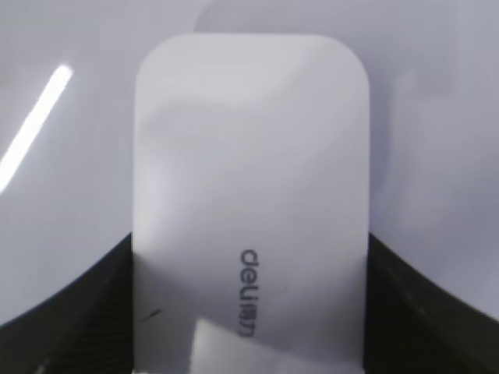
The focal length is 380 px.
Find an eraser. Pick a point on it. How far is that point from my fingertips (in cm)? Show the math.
Where the fingertips would meet: at (247, 253), depth ≈ 12.1 cm
Eraser: at (249, 194), depth ≈ 9.4 cm
Ahead = object depth - fingertip depth = 9.4 - 12.1 = -2.7 cm
Right of the fingertips ≈ 0.1 cm
Down from the fingertips ≈ -2.0 cm
Straight-line distance = √(ahead² + right² + down²) = √((-2.7)² + 0.1² + (-2.0)²) = 3.4 cm
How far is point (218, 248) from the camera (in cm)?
9.5
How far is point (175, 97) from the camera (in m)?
0.09
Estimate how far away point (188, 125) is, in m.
0.10
